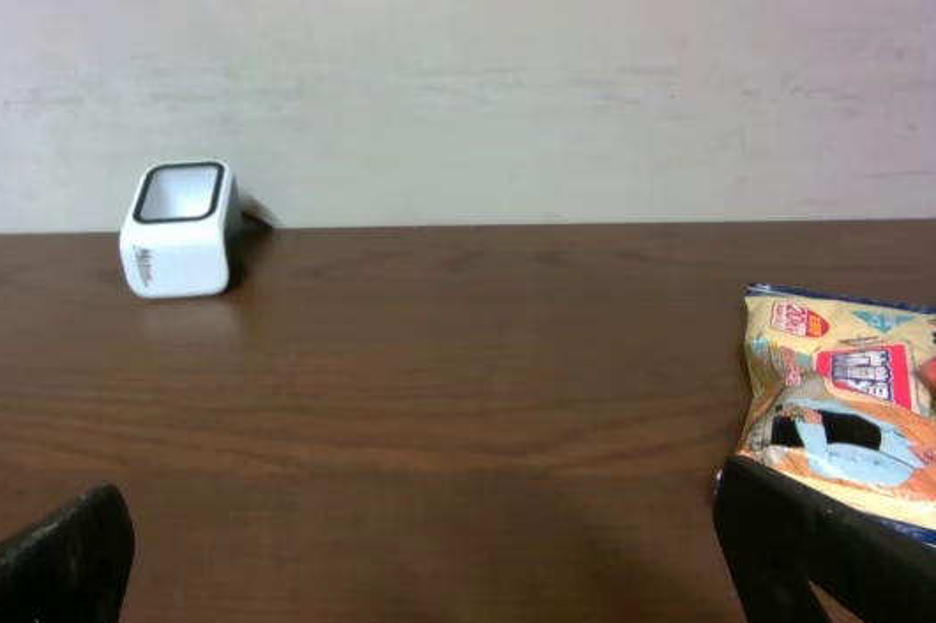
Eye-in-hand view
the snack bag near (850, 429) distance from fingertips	27.6 cm
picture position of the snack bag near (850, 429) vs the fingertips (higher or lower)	higher
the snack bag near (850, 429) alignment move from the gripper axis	21.0 cm to the right and 9.1 cm down
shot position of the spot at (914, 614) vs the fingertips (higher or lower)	lower
